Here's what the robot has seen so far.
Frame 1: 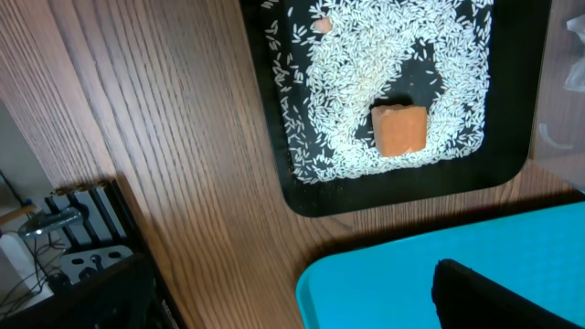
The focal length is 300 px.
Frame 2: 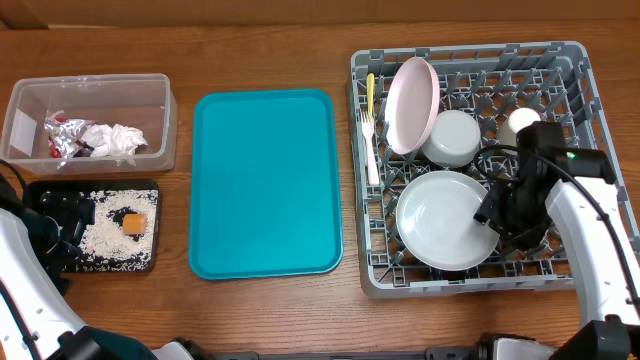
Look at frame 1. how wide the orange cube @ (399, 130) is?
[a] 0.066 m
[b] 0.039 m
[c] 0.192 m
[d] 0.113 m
b
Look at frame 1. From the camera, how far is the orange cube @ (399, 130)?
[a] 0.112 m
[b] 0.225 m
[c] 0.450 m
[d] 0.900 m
b
